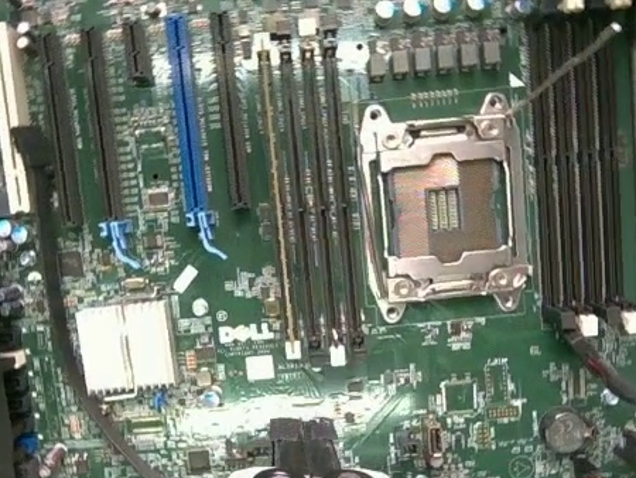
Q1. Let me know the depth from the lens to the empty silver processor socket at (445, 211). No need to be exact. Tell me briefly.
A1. That's 27 cm.

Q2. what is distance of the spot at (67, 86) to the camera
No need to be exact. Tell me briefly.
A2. It's 26 cm away.

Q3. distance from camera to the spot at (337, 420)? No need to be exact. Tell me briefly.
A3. 28 cm from the camera.

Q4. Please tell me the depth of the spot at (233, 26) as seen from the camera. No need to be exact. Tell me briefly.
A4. 27 cm.

